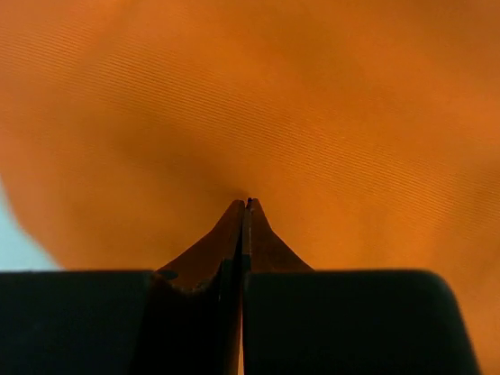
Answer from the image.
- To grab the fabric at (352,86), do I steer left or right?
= right
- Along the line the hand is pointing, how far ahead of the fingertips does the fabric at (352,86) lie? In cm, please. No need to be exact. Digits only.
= 4
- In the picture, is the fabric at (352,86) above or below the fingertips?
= above
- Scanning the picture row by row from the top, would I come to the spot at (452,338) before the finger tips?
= no
